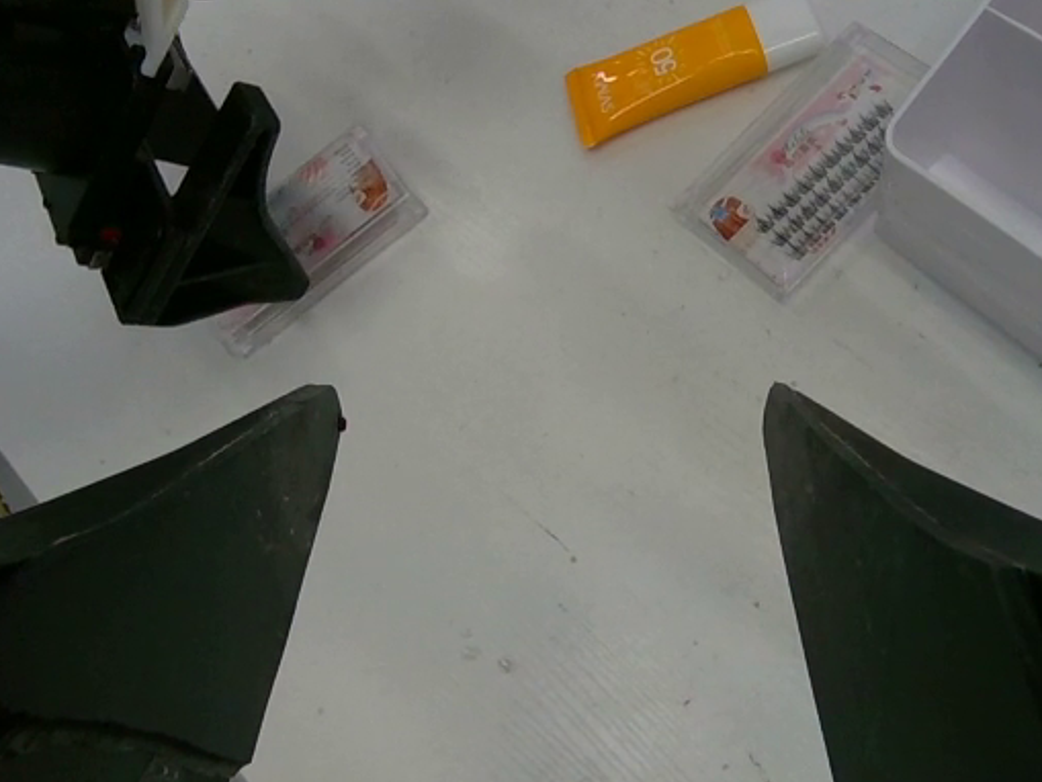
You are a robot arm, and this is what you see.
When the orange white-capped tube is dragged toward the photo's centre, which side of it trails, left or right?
right
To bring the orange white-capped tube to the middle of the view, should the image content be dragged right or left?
left
